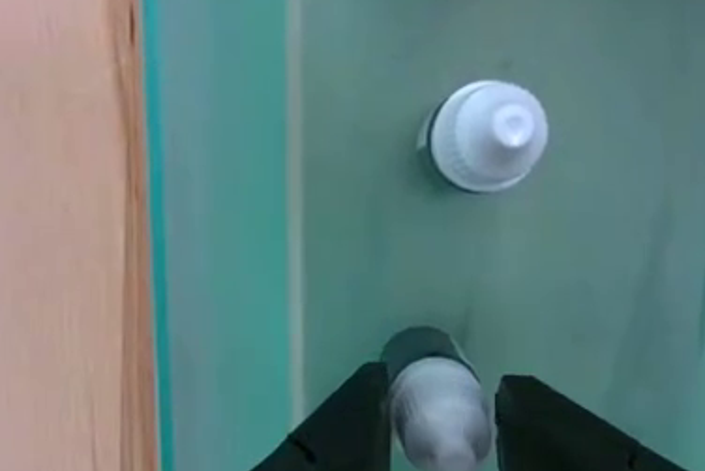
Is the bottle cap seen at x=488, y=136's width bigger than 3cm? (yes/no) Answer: No.
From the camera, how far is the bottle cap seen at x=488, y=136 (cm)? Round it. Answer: The depth is 9cm.
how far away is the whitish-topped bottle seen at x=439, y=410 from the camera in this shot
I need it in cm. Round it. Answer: It's 10cm away.
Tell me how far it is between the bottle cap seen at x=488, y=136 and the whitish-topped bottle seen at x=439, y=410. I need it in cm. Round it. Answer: ~4cm
